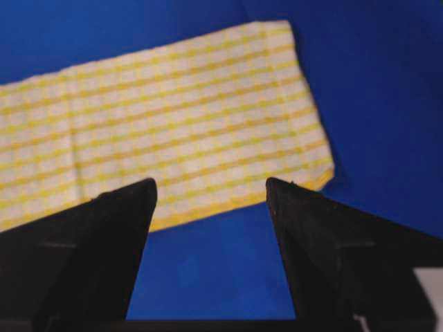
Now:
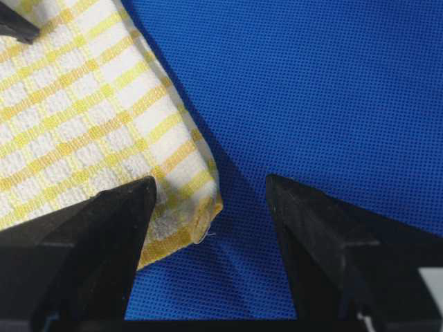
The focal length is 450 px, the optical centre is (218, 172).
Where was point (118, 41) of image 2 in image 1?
[290, 79]
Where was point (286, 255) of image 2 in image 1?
on the gripper
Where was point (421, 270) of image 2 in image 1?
on the gripper
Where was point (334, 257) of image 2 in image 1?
on the gripper
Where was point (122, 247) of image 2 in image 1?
on the gripper
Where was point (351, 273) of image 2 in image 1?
on the gripper
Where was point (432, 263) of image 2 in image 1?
on the gripper
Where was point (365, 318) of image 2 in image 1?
on the gripper
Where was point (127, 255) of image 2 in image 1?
on the gripper
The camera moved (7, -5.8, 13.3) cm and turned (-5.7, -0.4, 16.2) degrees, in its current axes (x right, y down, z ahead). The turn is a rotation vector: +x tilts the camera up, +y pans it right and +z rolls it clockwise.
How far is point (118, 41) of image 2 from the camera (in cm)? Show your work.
In image 1: (290, 79)
Lens distortion: small
Without the rotation = (290, 79) rotated by (5.7, 0.4, -16.2) degrees = (259, 14)
Disparity in x = 259 - 118 = 141 px
Pixels from centre = 259 - 218 = 41 px
Depth = (focal length × move right - pixels from centre × move ahead) / disparity = (450 × 7 - 41 × 13.3) / 141 = (3150 - 545.3) / 141 = 2604.7 / 141 = 18.5 cm
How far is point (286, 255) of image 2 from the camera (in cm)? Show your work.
In image 1: it moves with the camera, so can't triangulate
Depth by eye ≈ 13.1 cm
